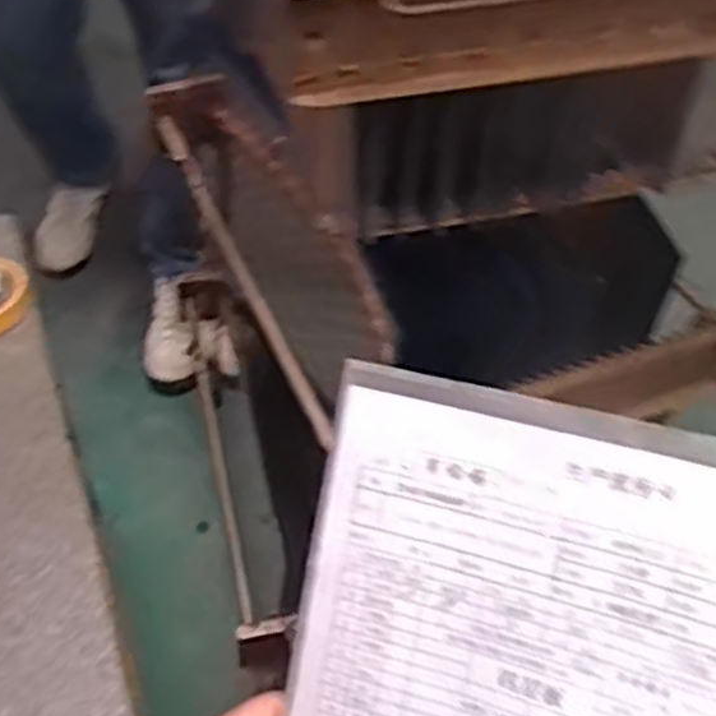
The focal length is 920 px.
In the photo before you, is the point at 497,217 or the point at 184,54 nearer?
the point at 497,217

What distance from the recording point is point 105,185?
1.489 meters

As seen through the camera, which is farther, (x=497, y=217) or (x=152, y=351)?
(x=152, y=351)

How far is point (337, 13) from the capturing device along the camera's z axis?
0.536m

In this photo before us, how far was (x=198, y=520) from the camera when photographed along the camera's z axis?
1.201 m

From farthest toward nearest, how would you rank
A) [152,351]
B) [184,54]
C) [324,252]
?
[324,252] > [152,351] > [184,54]

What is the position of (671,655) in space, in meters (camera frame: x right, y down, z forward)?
(0.109, 0.103, 0.327)

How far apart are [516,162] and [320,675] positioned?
435 mm

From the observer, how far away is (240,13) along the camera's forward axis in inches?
42.05

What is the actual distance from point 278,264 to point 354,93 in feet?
3.162

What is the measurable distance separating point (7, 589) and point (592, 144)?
52.1 cm

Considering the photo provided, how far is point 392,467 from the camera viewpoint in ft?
1.166

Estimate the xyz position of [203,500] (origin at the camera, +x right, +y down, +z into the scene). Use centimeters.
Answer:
(-20.2, 18.7, 120.8)

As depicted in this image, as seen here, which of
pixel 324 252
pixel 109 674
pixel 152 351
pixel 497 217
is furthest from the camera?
pixel 324 252

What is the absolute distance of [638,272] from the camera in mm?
697

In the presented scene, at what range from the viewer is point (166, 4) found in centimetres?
107.8

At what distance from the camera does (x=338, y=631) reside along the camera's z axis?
1.194ft

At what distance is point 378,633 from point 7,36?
103.6cm

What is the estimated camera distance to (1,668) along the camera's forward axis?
58.0 cm

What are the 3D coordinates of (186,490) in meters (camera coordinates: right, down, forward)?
(-0.225, 0.175, 1.213)

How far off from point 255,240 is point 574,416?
1.219 m

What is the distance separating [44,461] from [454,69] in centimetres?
40.4

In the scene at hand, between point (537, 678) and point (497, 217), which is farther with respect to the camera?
point (497, 217)
